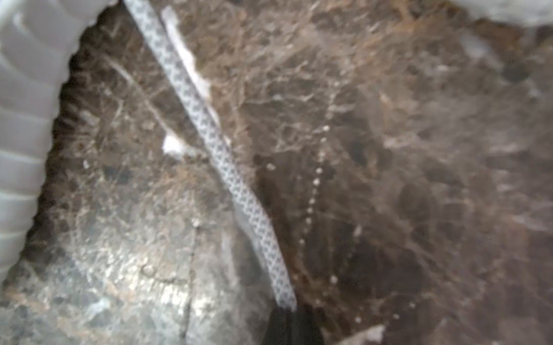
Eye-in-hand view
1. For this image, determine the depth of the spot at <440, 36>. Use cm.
9.8 cm.
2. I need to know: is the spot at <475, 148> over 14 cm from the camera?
No.
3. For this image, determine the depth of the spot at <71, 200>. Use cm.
11.2 cm.
